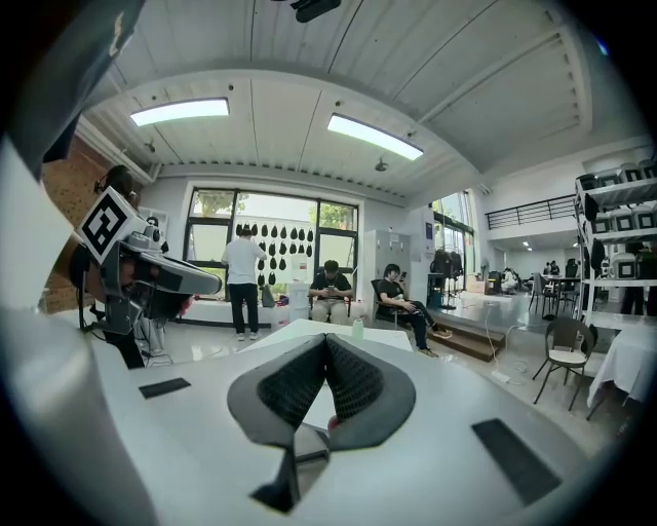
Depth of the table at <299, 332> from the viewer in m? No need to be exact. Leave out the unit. 0.8
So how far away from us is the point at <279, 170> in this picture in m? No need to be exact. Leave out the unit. 2.5
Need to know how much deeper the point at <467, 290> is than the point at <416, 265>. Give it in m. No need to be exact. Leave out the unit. 1.2
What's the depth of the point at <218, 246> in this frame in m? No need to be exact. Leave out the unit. 2.6
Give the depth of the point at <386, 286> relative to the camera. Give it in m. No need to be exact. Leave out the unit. 2.3
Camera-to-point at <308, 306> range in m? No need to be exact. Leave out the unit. 2.4
